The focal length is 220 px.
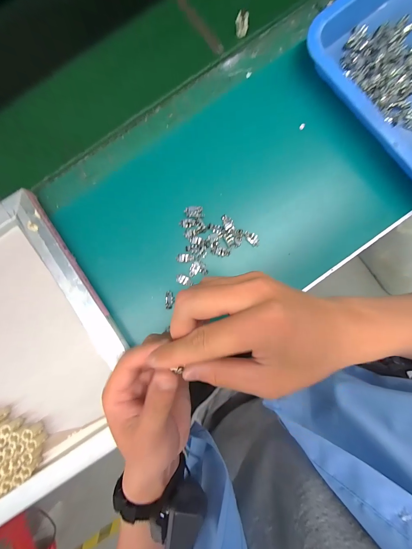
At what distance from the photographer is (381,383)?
0.245 m

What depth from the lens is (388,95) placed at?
0.315 m

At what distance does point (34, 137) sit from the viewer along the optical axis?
34.4 centimetres

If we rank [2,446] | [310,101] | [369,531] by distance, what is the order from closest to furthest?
[369,531]
[2,446]
[310,101]

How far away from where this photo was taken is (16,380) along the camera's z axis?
1.081 ft

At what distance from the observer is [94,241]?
32.3cm

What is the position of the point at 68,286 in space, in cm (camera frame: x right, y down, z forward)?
(-18.7, 1.6, 30.2)

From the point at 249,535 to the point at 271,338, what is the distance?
19.8cm

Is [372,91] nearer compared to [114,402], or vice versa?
[114,402]

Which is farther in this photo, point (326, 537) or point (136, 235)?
point (136, 235)

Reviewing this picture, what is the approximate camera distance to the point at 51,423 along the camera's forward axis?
31.4 cm

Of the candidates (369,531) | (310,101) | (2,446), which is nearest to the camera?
(369,531)

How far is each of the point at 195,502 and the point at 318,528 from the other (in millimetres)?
100

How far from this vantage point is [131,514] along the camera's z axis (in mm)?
208

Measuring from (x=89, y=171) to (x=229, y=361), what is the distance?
1.101 feet

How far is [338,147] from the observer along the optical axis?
14.37 inches

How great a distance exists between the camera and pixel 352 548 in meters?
0.152

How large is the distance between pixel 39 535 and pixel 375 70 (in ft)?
6.393

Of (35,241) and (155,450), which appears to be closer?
(155,450)

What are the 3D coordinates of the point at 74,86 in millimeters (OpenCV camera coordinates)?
(-212, -303, 358)

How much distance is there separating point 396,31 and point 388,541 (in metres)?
0.587

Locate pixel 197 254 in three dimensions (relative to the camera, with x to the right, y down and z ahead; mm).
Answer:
(-12, -29, 318)

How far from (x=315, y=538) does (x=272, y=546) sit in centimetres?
4.1
